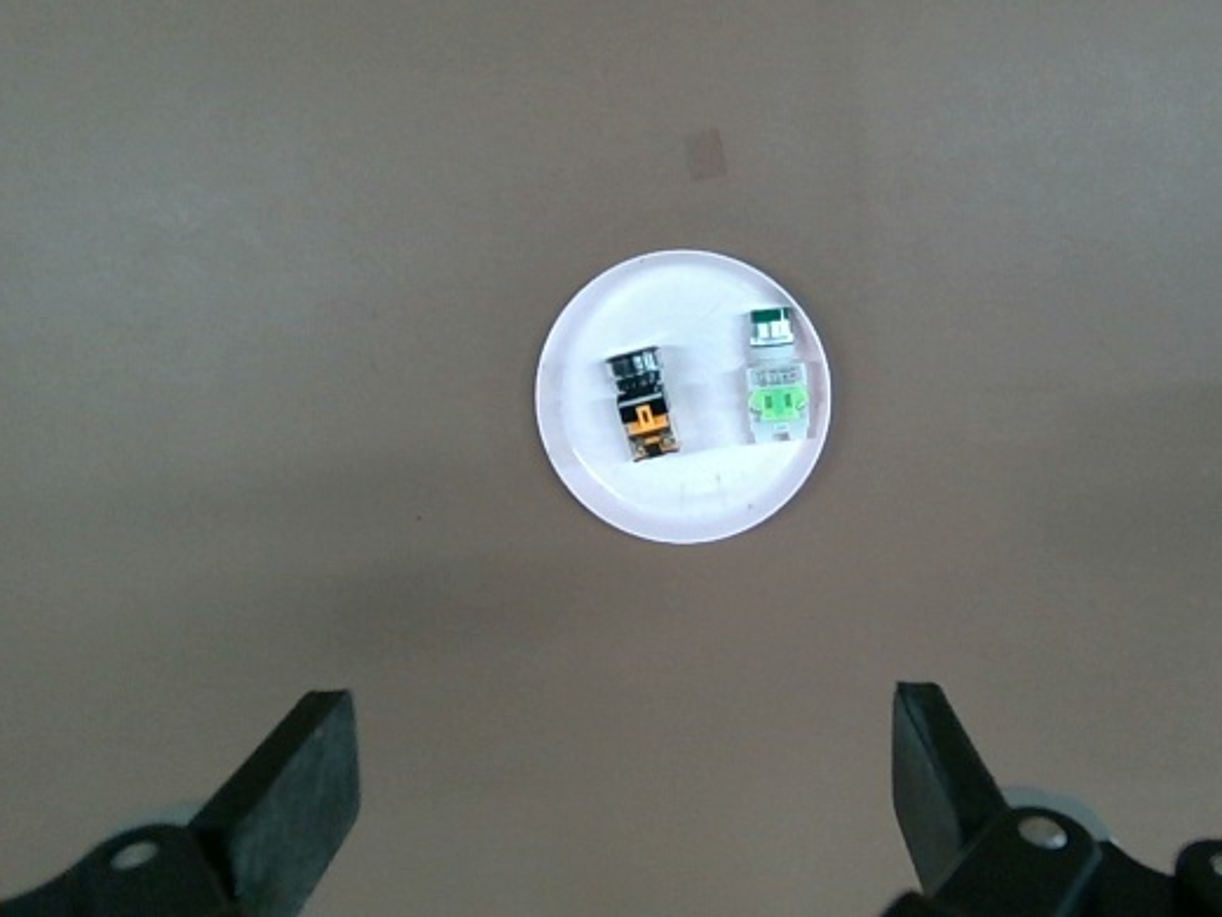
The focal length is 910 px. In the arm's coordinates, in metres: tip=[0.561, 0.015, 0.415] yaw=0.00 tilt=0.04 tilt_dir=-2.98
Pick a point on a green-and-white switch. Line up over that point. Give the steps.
Green-and-white switch: at (775, 390)
Spot straight below the gripper: (697, 399)
Error right in the image ≈ 0.048 m
Error up in the image ≈ 0.008 m
Image right, in the arm's axes = (cos(yaw), sin(yaw)) = (cos(0.00), sin(0.00)) = (1.000, 0.000)
Image up, in the arm's axes = (-sin(yaw), cos(yaw)) = (0.000, 1.000)
Move = error right * image right + error up * image up = 0.048 * (1.000, 0.000) + 0.008 * (0.000, 1.000) = (0.048, 0.008) m
Goal = tip + move = (0.561, 0.015) + (0.048, 0.008) = (0.609, 0.023) m
Length of the move = sqrt(0.048^2 + 0.008^2) = 0.049 m
Lined up before the move (within 0.02 m)? 0.049 >= 0.02, so no
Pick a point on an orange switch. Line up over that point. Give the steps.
Orange switch: at (639, 399)
Spot straight below the gripper: (697, 399)
Error right in the image ≈ -0.035 m
Error up in the image ≈ 0.004 m
Image right, in the arm's axes = (cos(yaw), sin(yaw)) = (cos(0.00), sin(0.00)) = (1.000, 0.000)
Image up, in the arm's axes = (-sin(yaw), cos(yaw)) = (0.000, 1.000)
Move = error right * image right + error up * image up = -0.035 * (1.000, 0.000) + 0.004 * (0.000, 1.000) = (-0.035, 0.004) m
Goal = tip + move = (0.561, 0.015) + (-0.035, 0.004) = (0.526, 0.019) m
Length of the move = sqrt((-0.035)^2 + 0.004^2) = 0.035 m
Lined up before the move (within 0.02 m)? 0.035 >= 0.02, so no
